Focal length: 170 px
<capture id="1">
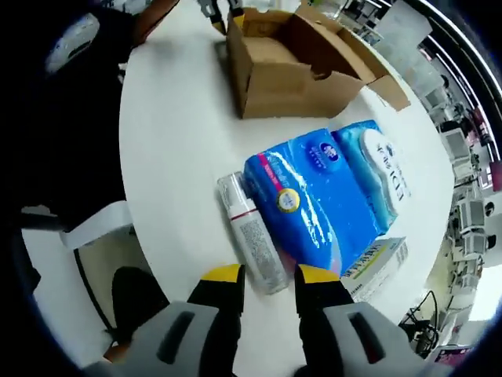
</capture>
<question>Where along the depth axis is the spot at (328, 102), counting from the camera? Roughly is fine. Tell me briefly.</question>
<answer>It's about 19 centimeters away.</answer>
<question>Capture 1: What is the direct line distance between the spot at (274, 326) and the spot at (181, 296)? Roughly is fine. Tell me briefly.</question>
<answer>12 centimeters</answer>
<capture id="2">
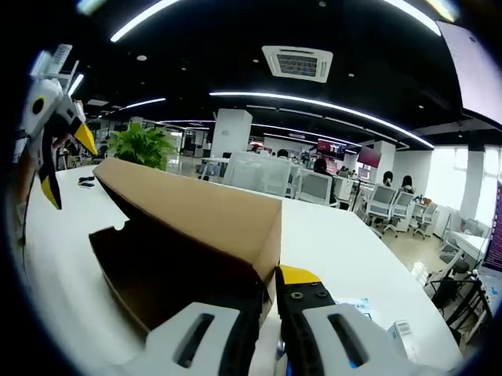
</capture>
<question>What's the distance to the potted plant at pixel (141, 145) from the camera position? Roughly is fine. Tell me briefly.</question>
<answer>I'd say 57 centimeters.</answer>
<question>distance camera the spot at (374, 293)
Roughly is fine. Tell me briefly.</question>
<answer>Maybe 27 centimeters.</answer>
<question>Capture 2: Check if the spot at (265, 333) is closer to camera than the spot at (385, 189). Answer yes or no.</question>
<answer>yes</answer>
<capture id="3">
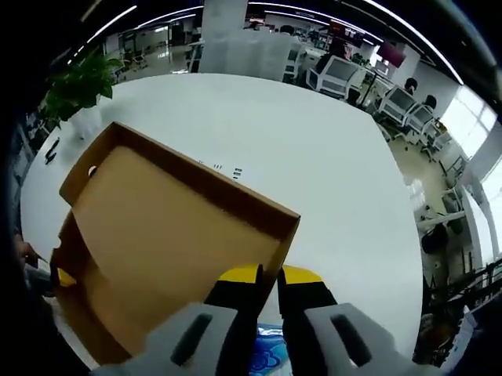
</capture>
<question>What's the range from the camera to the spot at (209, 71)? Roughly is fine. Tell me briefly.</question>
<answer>Estimated at 68 centimeters.</answer>
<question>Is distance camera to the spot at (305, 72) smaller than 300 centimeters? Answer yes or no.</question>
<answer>yes</answer>
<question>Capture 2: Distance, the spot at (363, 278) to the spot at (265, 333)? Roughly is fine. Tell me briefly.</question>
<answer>30 centimeters</answer>
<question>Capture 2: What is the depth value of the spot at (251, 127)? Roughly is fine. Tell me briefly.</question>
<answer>519 centimeters or so.</answer>
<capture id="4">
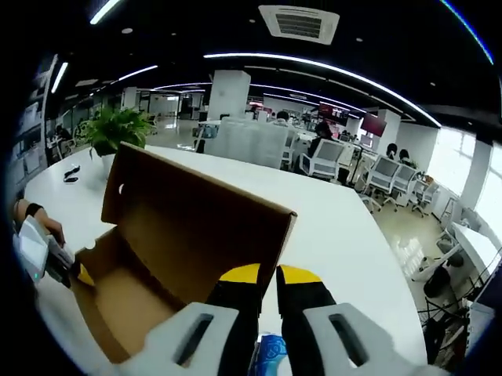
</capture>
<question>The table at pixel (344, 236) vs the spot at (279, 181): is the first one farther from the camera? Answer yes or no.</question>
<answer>no</answer>
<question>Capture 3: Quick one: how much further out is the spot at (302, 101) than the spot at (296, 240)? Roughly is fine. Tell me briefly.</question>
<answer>The spot at (302, 101) is farther by 28 centimeters.</answer>
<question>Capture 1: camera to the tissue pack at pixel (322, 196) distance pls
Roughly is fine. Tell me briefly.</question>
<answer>I'd say 13 centimeters.</answer>
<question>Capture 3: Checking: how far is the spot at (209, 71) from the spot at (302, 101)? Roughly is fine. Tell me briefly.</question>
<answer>Looks like 55 centimeters.</answer>
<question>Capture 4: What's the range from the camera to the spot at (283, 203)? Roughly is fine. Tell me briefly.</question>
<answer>61 centimeters from the camera.</answer>
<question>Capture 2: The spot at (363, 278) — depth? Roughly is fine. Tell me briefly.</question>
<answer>About 33 centimeters from the camera.</answer>
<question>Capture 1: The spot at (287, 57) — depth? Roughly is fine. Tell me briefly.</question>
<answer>26 centimeters or so.</answer>
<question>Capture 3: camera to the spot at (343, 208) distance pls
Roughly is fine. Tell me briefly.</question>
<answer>30 centimeters or so.</answer>
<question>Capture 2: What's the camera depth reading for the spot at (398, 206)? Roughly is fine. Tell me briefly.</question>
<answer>About 236 centimeters from the camera.</answer>
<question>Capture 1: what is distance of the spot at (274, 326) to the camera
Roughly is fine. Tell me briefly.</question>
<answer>15 centimeters from the camera.</answer>
